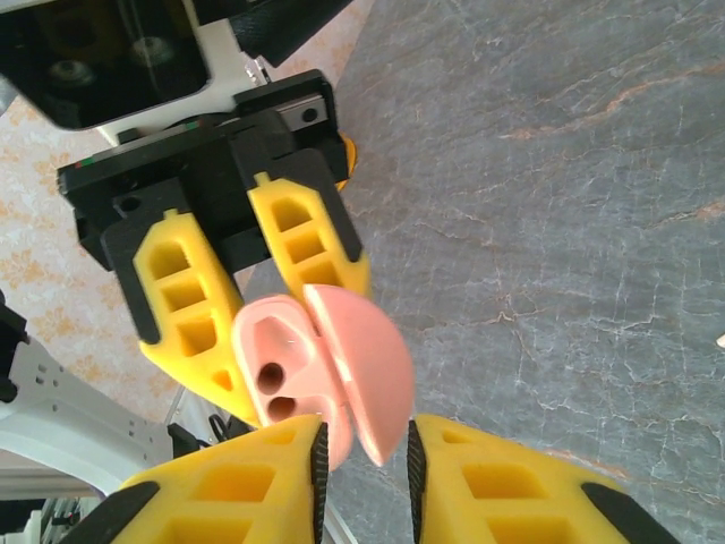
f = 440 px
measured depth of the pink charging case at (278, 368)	11.8 cm.
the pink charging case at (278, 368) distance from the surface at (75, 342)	70.4 cm.
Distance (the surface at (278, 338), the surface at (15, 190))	64.5 cm.
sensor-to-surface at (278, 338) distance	11.6 cm.
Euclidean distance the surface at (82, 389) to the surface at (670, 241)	52.3 cm.
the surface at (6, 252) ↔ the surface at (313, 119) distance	63.3 cm.
